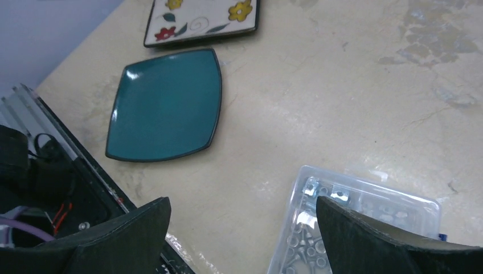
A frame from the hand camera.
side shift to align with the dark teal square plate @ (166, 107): Left: 0.116m
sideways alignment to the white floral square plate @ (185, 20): Left: 0.104m
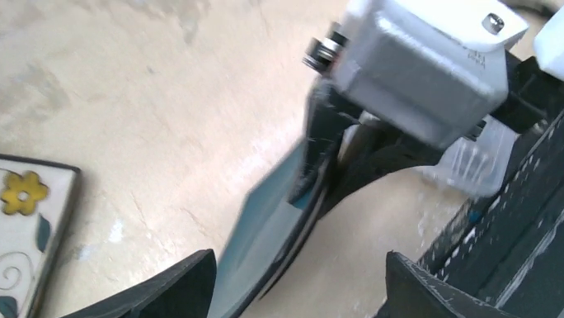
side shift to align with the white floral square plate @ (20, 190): Left: 0.296m
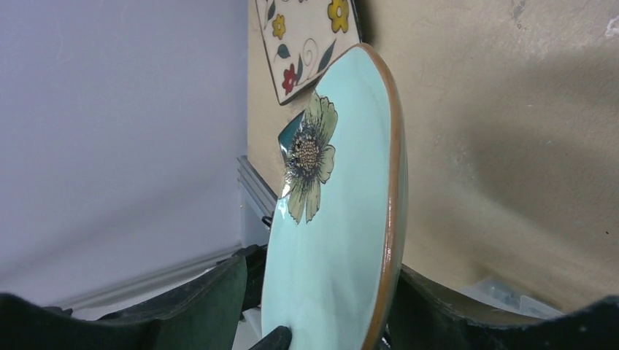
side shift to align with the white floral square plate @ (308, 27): Left: 0.002m
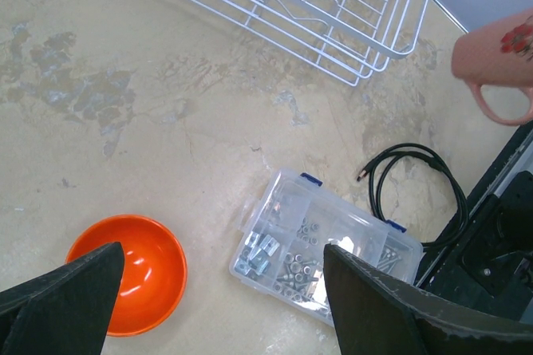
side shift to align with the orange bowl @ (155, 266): Left: 0.078m
